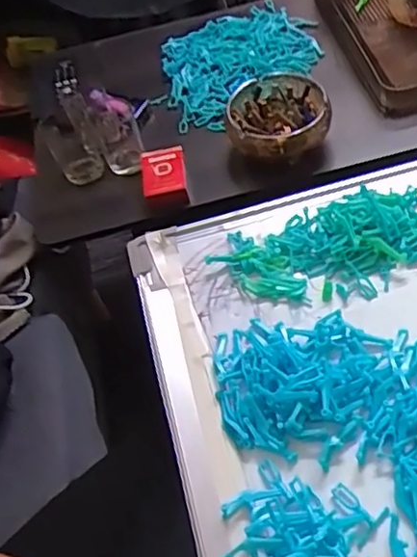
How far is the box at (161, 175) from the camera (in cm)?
85.2
